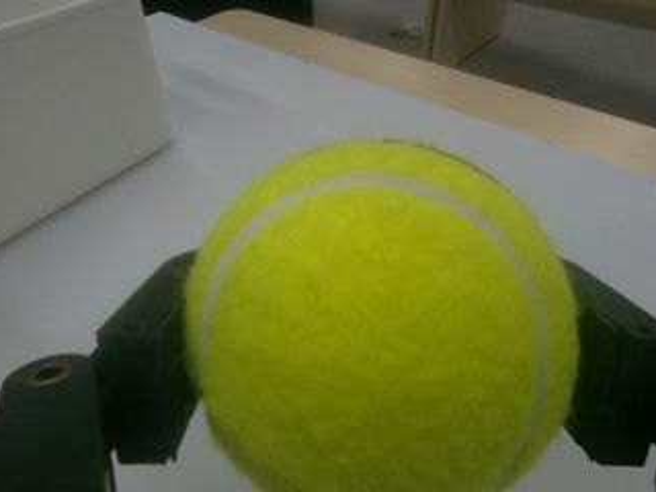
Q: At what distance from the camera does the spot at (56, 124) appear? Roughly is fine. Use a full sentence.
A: The z-distance from the camera to the spot at (56, 124) is 219 millimetres.
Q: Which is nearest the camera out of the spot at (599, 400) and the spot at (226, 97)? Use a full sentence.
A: Between the spot at (599, 400) and the spot at (226, 97), the lens is nearest to the spot at (599, 400).
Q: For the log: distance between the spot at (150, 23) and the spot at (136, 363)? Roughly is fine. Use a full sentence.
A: Going straight from the spot at (150, 23) to the spot at (136, 363) covers 460 millimetres.
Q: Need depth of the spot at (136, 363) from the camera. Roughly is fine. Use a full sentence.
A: Looking through the camera, the spot at (136, 363) is about 64 millimetres away.
